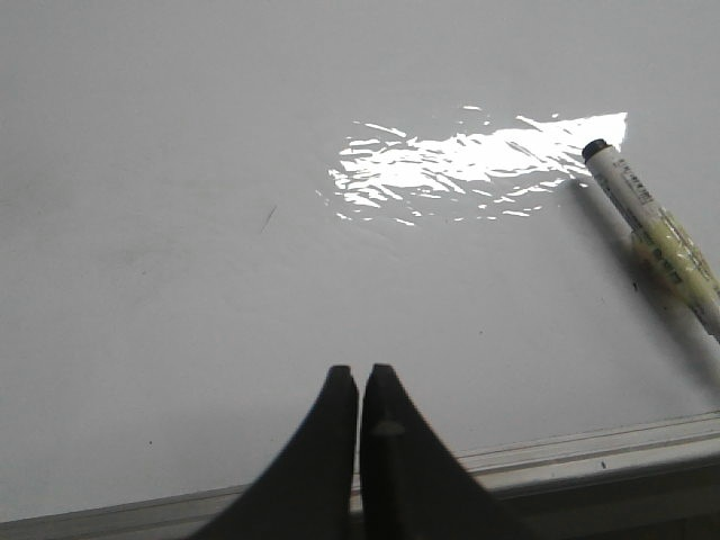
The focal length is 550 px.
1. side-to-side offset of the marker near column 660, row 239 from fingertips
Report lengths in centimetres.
Right: 14.2 cm.
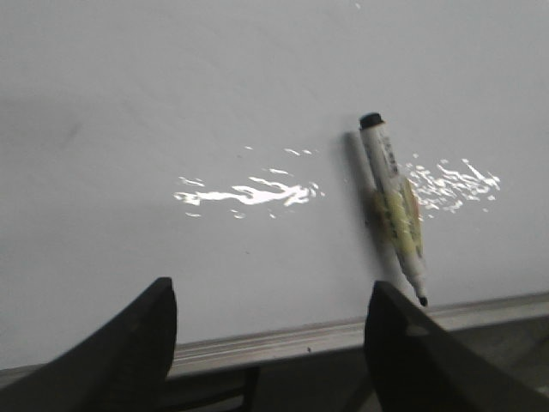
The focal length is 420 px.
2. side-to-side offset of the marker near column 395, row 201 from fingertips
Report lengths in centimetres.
Right: 7.5 cm.
